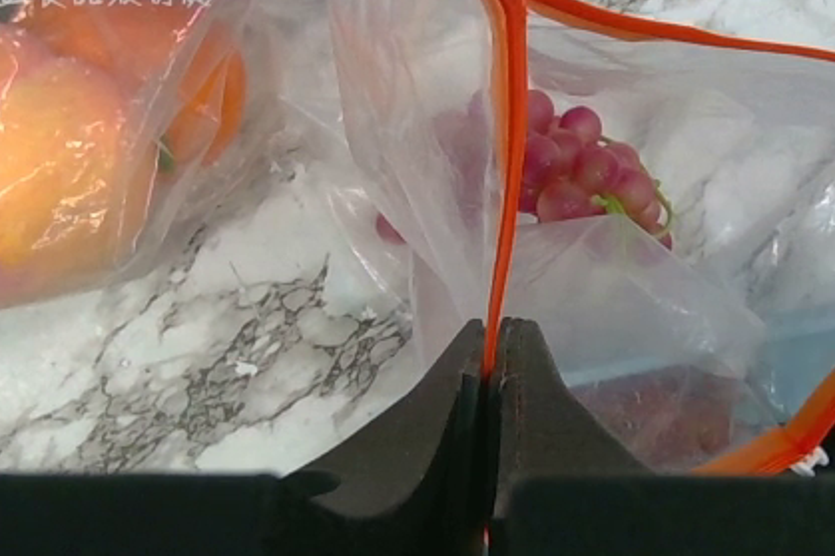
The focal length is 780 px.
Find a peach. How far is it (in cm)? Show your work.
Location: (20, 174)
Edges: (22, 30), (22, 299)
Apparent size = 299 - 30 = 269 px
Real size ≈ 7.5 cm
Distance = focal length · real size / apparent size = 780 · 7.5 / 269 = 21.7 cm
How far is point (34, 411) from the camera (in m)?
0.30
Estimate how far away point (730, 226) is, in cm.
41.2
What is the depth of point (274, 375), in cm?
33.2
